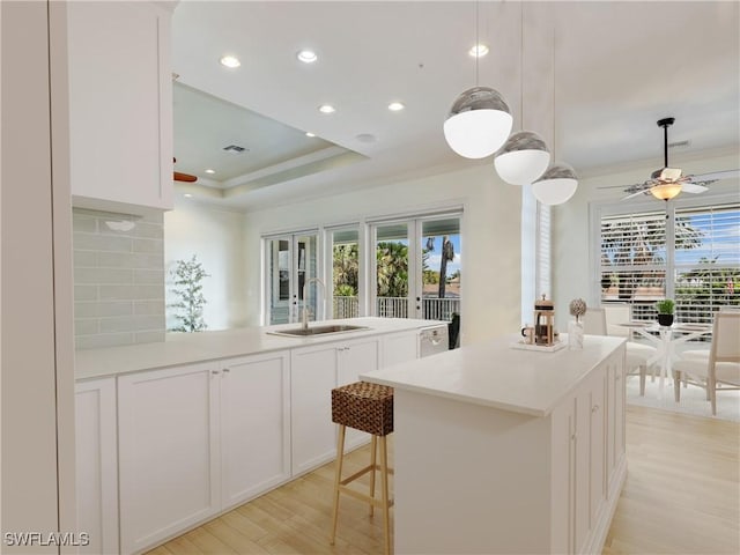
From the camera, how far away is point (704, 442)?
3.15 meters

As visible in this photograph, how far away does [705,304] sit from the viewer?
15.7 feet

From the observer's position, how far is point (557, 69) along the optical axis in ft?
9.37

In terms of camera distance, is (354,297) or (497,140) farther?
(354,297)

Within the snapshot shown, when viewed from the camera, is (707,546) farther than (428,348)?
No

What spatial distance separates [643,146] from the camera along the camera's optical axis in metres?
4.47

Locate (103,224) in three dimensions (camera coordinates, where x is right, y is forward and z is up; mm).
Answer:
(-1512, 2303, 298)

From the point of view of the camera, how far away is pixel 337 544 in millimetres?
1938

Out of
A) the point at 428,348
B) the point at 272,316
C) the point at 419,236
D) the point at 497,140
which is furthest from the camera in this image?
the point at 272,316

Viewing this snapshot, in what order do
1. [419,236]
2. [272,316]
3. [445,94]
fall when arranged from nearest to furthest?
1. [445,94]
2. [419,236]
3. [272,316]

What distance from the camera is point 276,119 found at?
12.0 ft

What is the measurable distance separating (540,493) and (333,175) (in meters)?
4.80

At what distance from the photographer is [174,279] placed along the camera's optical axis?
686 cm

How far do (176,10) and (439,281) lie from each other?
4.00m

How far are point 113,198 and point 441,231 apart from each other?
4041 millimetres

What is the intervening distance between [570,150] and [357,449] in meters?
3.94

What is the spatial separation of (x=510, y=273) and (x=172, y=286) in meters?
5.40

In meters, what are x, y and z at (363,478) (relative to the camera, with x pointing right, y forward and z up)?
(-0.04, 2.61, -1.29)

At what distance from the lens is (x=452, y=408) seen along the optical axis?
4.81ft

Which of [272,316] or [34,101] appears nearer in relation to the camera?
[34,101]

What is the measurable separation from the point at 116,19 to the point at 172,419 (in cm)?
193

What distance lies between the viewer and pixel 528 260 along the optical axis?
4.78 metres

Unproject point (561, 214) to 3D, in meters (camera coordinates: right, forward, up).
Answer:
(2.69, 5.71, 0.89)
